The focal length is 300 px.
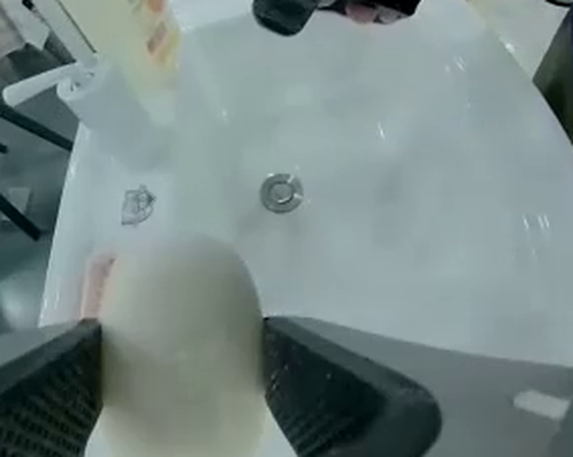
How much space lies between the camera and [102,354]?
80mm

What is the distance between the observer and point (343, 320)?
38.5 cm

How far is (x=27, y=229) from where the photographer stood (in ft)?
2.40

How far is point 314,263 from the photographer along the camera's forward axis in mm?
407

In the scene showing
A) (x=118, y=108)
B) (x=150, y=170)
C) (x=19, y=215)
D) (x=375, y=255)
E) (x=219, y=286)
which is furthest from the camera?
(x=19, y=215)

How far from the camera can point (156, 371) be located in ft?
0.26

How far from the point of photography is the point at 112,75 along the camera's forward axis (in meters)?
0.18

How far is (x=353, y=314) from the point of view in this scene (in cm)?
38.8

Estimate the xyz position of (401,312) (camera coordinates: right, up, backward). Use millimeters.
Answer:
(141, -102, -386)

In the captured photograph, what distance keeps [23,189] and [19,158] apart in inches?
7.08

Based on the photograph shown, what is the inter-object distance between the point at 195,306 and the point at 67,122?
4.145 ft

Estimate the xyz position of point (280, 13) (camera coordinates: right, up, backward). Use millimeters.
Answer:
(3, 81, -102)

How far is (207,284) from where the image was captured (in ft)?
0.31

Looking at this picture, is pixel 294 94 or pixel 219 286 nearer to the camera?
pixel 219 286

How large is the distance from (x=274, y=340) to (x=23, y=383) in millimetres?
67

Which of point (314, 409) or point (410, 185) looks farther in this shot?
point (410, 185)

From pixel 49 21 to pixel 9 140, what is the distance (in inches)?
52.03

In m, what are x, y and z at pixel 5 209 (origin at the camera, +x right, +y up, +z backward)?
(-0.783, 0.023, -0.623)

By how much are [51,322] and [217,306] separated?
0.663ft

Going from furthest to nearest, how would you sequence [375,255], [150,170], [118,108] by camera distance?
[375,255], [150,170], [118,108]

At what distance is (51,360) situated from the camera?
53mm

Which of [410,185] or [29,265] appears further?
[29,265]

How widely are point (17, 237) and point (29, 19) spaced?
871 mm
